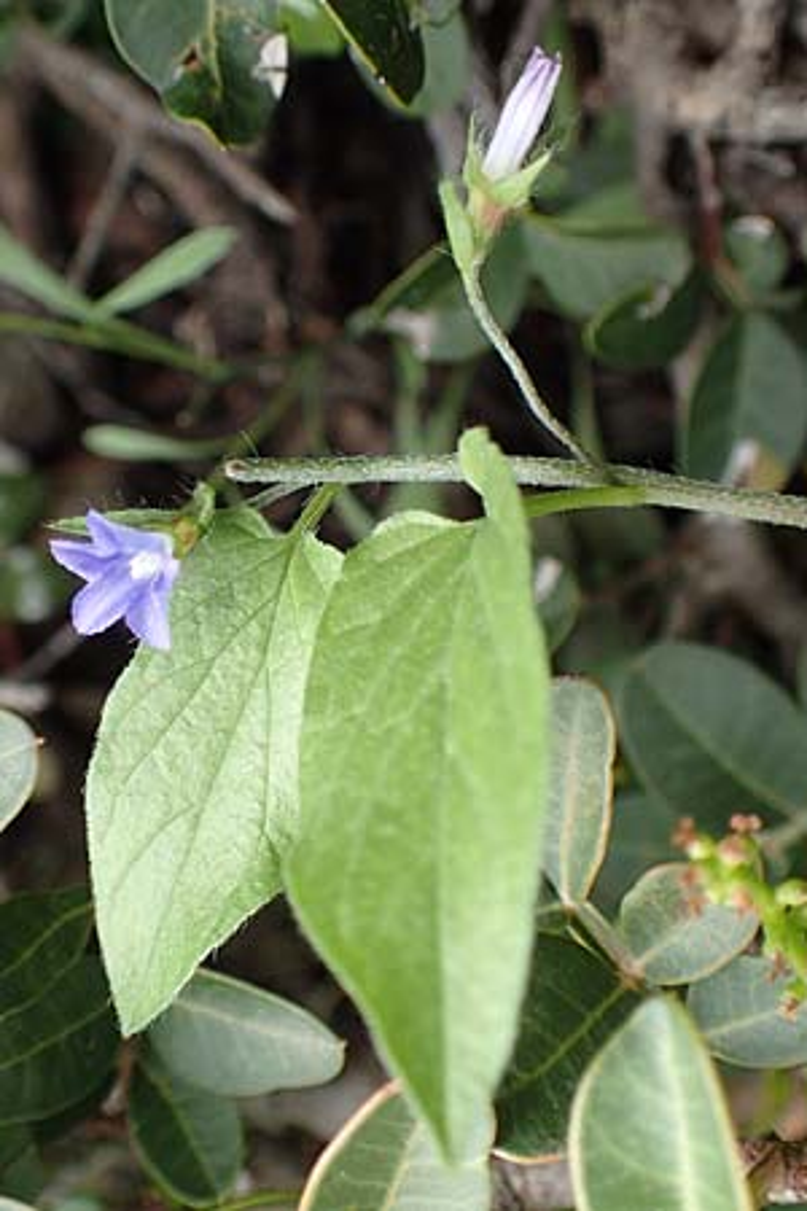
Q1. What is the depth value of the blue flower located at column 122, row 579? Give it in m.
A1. 0.166

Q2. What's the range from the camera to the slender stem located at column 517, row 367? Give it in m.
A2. 0.160

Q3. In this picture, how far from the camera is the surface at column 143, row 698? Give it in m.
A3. 0.165

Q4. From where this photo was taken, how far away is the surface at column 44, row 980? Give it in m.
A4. 0.182

